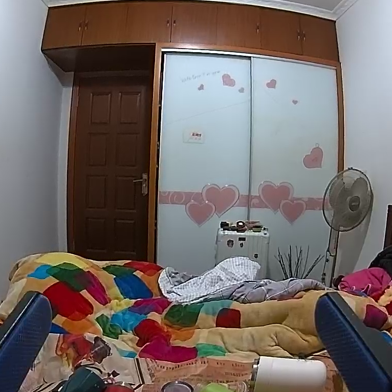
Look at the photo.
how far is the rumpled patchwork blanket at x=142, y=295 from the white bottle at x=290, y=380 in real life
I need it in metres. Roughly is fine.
0.8
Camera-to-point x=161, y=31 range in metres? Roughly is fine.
2.3
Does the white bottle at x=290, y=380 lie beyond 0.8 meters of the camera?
No.
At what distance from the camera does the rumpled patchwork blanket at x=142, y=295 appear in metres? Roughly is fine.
1.2
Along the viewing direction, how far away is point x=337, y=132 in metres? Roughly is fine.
2.5
